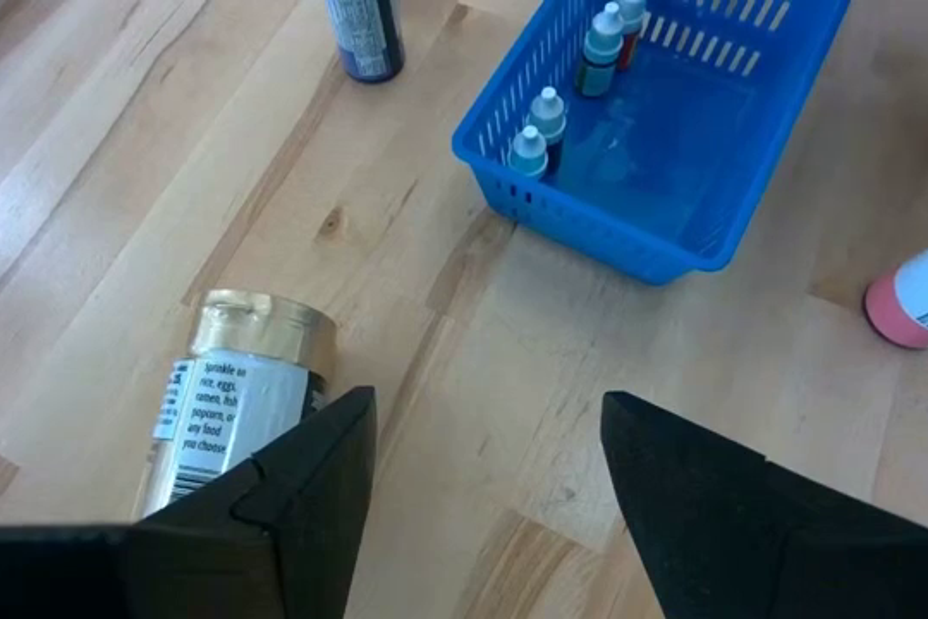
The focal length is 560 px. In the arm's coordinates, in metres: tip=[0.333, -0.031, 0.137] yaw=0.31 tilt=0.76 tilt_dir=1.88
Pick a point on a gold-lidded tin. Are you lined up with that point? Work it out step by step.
Gold-lidded tin: at (250, 379)
Spot straight below the gripper: (465, 486)
Gap right in the picture: about -0.076 m
Gap up in the picture: about 0.031 m
Picture right, in the arm's axes = (cos(yaw), sin(yaw)) = (cos(0.31), sin(0.31)) = (0.952, 0.305)
Picture up, in the arm's axes = (-sin(yaw), cos(yaw)) = (-0.305, 0.952)
Move = gap right * picture right + gap up * picture up = -0.076 * (0.952, 0.305) + 0.031 * (-0.305, 0.952) = (-0.082, 0.006) m
Goal = tip + move = (0.333, -0.031) + (-0.082, 0.006) = (0.251, -0.025) m
Distance to move = sqrt((-0.082)^2 + 0.006^2) = 0.082 m
Lined up (within 0.02 m)? 0.082 >= 0.02, so no
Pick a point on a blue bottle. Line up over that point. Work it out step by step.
Blue bottle: at (360, 28)
Spot straight below the gripper: (465, 486)
Gap right in the picture: about -0.049 m
Gap up in the picture: about 0.209 m
Picture right, in the arm's axes = (cos(yaw), sin(yaw)) = (cos(0.31), sin(0.31)) = (0.952, 0.305)
Picture up, in the arm's axes = (-sin(yaw), cos(yaw)) = (-0.305, 0.952)
Move = gap right * picture right + gap up * picture up = -0.049 * (0.952, 0.305) + 0.209 * (-0.305, 0.952) = (-0.110, 0.184) m
Goal = tip + move = (0.333, -0.031) + (-0.110, 0.184) = (0.223, 0.153) m
Distance to move = sqrt((-0.110)^2 + 0.184^2) = 0.214 m
Lined up before moving (within 0.02 m)? 0.214 >= 0.02, so no
